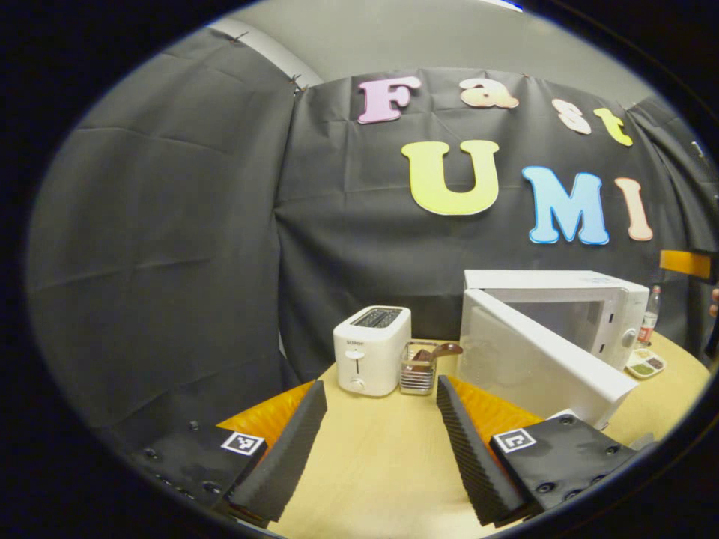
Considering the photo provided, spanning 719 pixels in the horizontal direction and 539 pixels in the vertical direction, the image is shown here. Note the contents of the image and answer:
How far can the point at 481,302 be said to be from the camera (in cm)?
34.8

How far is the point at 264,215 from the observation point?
2.619 ft

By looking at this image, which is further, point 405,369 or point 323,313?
point 323,313

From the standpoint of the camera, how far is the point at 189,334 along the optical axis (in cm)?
53.1

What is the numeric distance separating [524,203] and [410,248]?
0.451 metres

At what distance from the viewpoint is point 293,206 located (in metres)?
0.863

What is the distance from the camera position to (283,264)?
2.865 ft

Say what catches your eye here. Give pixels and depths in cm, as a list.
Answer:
- white toaster [371, 349]: 44.9 cm

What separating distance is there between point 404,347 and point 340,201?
0.594 m

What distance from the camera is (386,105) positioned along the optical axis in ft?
2.639

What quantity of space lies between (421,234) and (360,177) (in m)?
0.323

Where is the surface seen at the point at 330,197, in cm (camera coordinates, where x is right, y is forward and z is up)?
(-10.8, 83.3, 29.8)

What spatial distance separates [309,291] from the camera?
2.921 feet

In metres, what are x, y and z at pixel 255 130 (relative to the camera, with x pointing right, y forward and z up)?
(-0.414, 0.712, 0.602)

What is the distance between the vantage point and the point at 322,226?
0.841m

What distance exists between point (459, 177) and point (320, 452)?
3.080 feet

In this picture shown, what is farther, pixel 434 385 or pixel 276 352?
pixel 276 352
